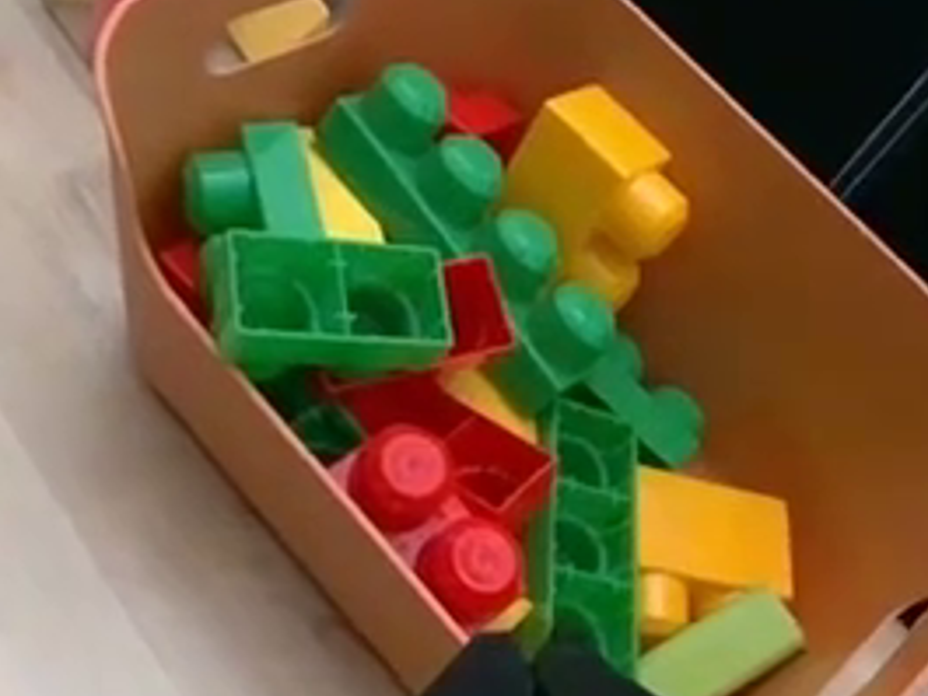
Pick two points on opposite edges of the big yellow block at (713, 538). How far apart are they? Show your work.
True size: about 3.7 cm
Opposite edges: (710, 587), (718, 485)
Size in the image = sqrt((718 - 710)^2 + (587 - 485)^2) = 102 px
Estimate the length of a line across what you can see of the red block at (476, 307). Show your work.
True size: about 3.3 cm
Opposite edges: (476, 257), (476, 361)
Size in the image = 361 - 257 = 104 px
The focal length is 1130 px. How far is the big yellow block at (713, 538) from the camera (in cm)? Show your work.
Depth = focal length * true size / size in the image = 1130 * 3.7 / 102 = 41.0 cm
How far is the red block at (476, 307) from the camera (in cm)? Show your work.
Depth = focal length * true size / size in the image = 1130 * 3.3 / 104 = 35.9 cm
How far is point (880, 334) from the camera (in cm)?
36.1
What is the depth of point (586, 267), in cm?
39.4
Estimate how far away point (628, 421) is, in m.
0.389
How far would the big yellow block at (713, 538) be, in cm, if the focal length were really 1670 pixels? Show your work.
Depth = focal length * true size / size in the image = 1670 * 3.7 / 102 = 60.6 cm
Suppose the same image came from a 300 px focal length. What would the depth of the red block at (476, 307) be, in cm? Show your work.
Depth = focal length * true size / size in the image = 300 * 3.3 / 104 = 9.5 cm
